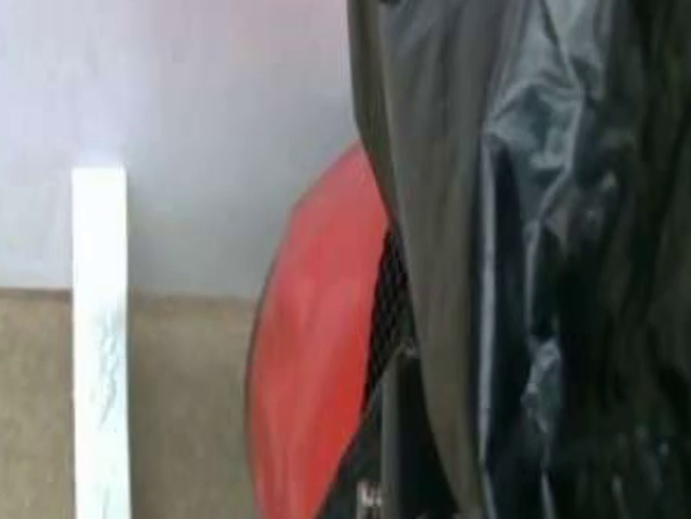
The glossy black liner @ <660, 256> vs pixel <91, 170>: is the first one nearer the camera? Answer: Yes
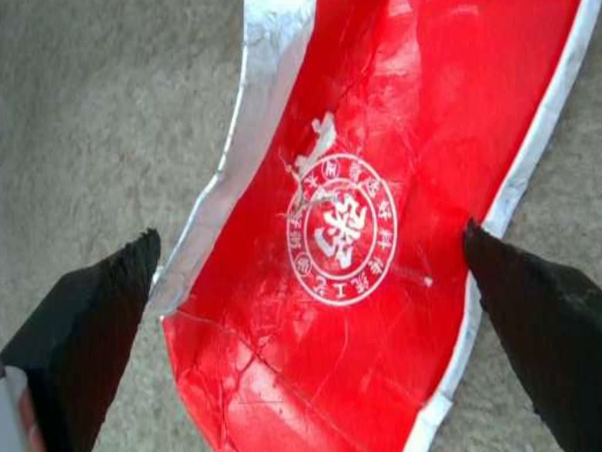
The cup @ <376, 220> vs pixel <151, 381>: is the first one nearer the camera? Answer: Yes
